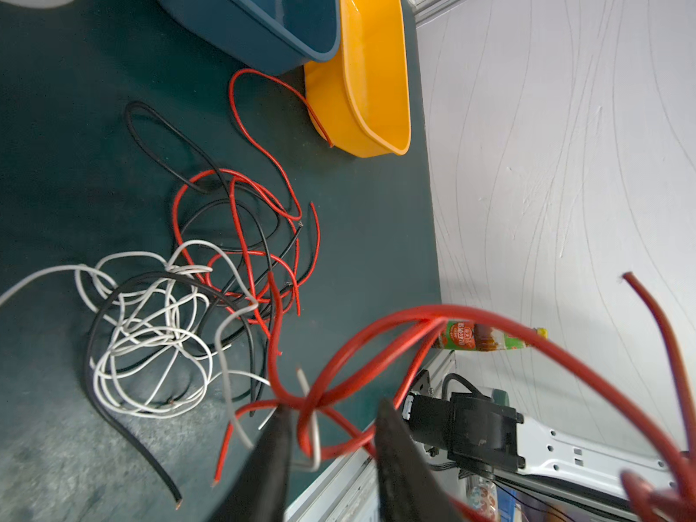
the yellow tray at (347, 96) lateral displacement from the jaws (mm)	19 to the right
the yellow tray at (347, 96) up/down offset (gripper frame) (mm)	85 up
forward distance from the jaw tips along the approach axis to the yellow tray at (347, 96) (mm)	255
